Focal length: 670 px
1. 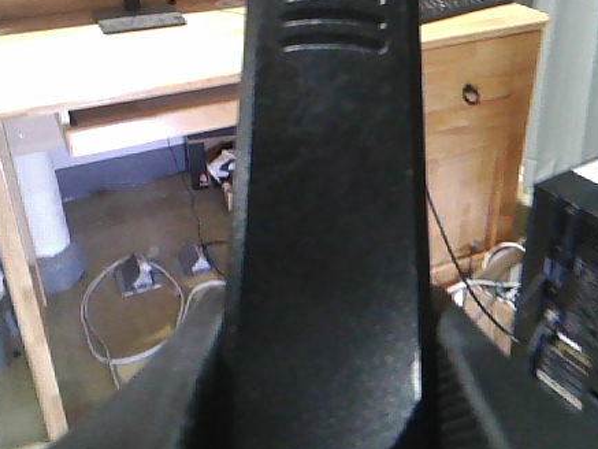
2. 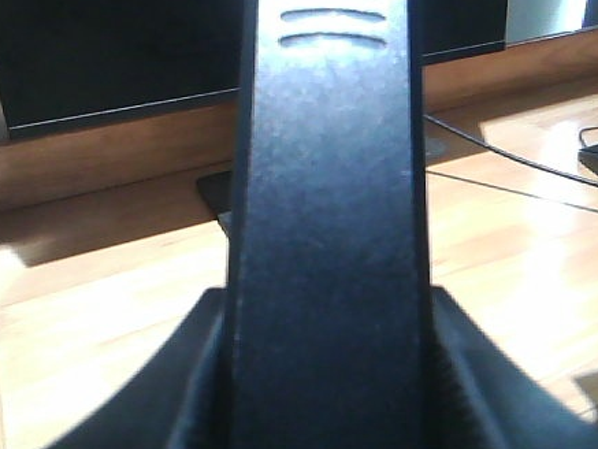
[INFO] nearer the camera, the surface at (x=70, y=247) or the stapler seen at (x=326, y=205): stapler seen at (x=326, y=205)
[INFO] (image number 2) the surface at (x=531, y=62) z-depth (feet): 3.4
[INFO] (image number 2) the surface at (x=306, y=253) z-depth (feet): 0.3
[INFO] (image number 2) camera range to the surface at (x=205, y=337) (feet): 0.3
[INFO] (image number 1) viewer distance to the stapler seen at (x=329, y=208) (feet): 0.4
